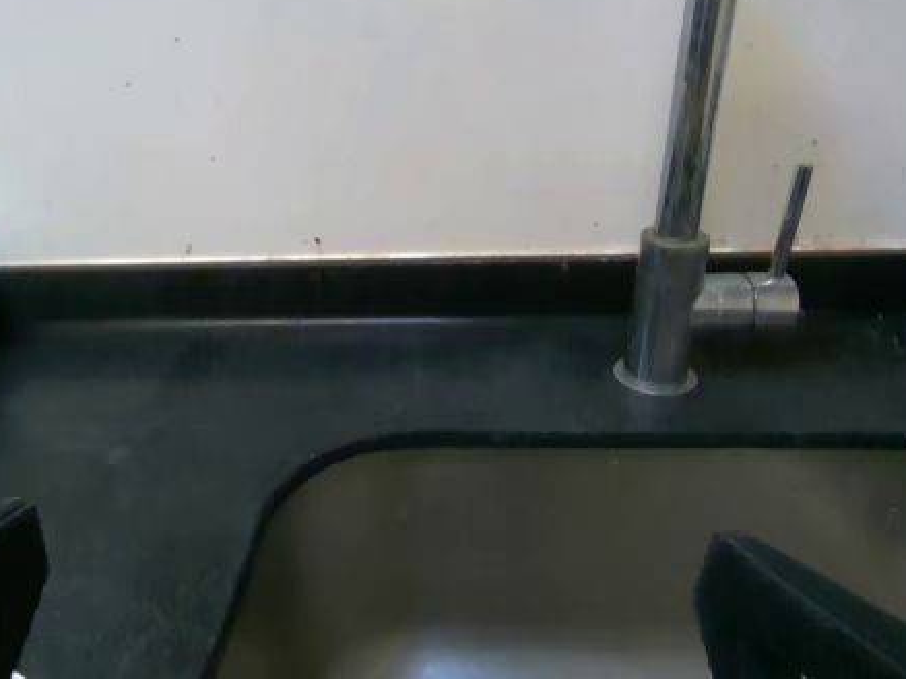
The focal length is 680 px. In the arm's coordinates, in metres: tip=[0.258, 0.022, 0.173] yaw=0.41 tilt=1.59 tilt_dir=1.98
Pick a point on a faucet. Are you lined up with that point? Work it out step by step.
Faucet: at (684, 182)
Going straight down, the gripper lands: below the image
Offset right in the image ≈ 0.164 m
Offset up in the image ≈ 0.295 m
Image right, in the arm's axes = (cos(yaw), sin(yaw)) = (cos(0.41), sin(0.41)) = (0.917, 0.399)
Image up, in the arm's axes = (-sin(yaw), cos(yaw)) = (-0.399, 0.917)
Move = offset right * image right + offset up * image up = 0.164 * (0.917, 0.399) + 0.295 * (-0.399, 0.917) = (0.033, 0.336) m
Goal = tip + move = (0.258, 0.022) + (0.033, 0.336) = (0.291, 0.358) m
Distance to move = sqrt(0.033^2 + 0.336^2) = 0.338 m
Lined up (within 0.02 m)? 0.338 >= 0.02, so no
